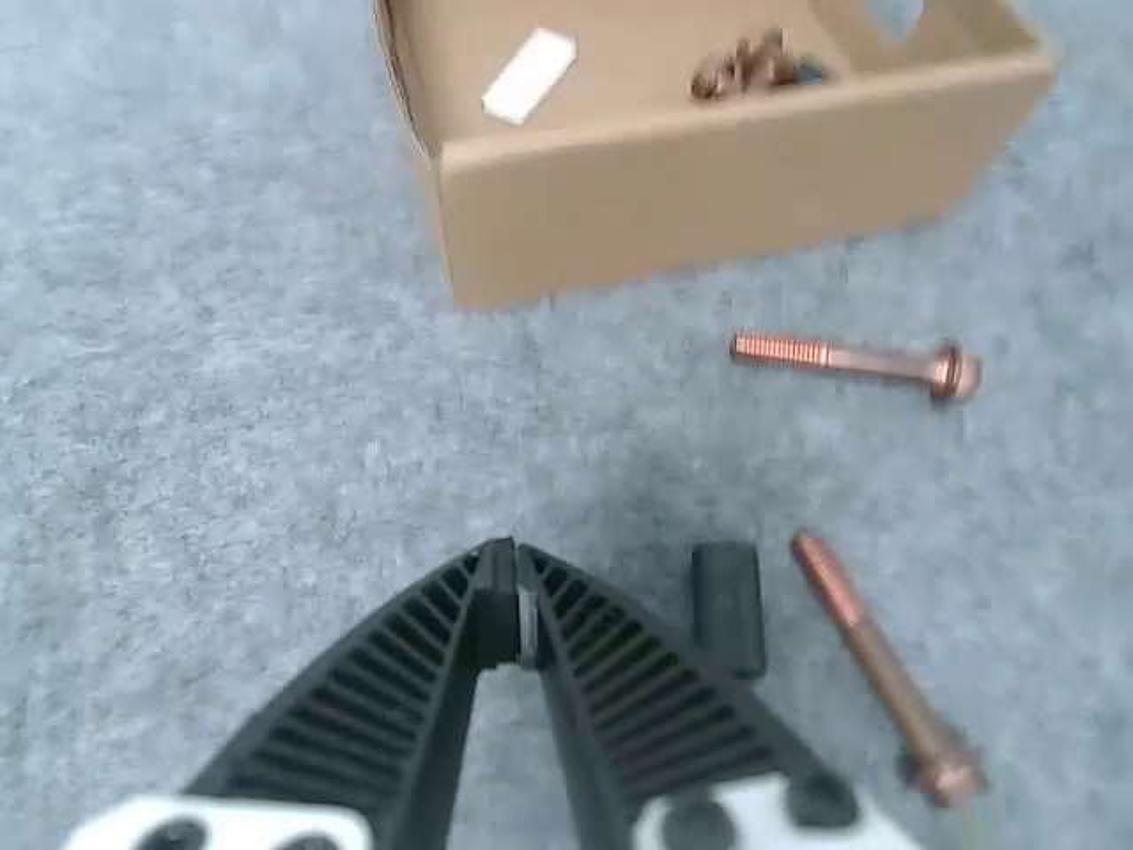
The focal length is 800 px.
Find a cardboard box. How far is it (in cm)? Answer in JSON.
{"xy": [627, 177], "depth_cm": 22.9}
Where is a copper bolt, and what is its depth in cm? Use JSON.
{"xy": [946, 774], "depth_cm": 19.0}
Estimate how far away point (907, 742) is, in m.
0.199
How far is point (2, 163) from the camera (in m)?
0.290
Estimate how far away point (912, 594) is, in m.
0.226
